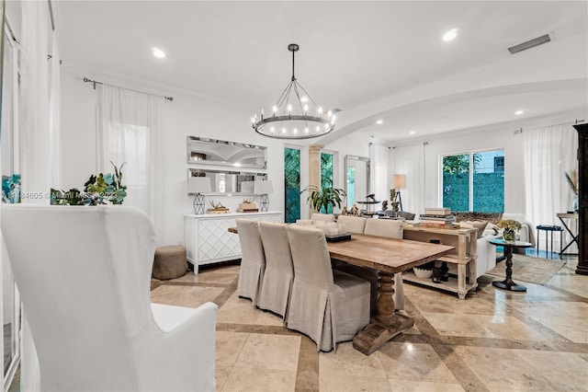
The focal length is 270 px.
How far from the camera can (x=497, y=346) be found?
6.71 ft

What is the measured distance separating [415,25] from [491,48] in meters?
1.15

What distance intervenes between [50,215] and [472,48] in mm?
3956

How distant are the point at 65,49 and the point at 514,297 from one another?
5.82 meters

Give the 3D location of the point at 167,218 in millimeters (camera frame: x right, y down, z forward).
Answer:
(-1956, 348, 4109)

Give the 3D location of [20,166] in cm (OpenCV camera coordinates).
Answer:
(-147, -16, 143)

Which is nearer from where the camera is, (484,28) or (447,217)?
(484,28)

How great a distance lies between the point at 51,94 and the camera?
2.14 m

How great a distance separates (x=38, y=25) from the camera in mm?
1461

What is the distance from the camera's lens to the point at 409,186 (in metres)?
8.09

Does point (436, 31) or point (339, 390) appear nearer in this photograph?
point (339, 390)

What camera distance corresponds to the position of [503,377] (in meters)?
1.70

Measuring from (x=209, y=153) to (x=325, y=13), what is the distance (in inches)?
113

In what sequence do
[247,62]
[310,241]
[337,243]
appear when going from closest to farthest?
1. [310,241]
2. [337,243]
3. [247,62]

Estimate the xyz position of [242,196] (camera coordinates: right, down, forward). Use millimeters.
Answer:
(-960, 8, 4910)

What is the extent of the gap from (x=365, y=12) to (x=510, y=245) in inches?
122

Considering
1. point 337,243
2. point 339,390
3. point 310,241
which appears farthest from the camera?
point 337,243

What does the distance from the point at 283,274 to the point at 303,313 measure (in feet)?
1.35

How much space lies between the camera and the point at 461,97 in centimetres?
378

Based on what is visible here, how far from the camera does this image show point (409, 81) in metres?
3.86

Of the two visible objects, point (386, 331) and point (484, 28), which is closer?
point (386, 331)

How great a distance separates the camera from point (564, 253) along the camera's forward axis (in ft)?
17.0

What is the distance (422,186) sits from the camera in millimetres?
7840
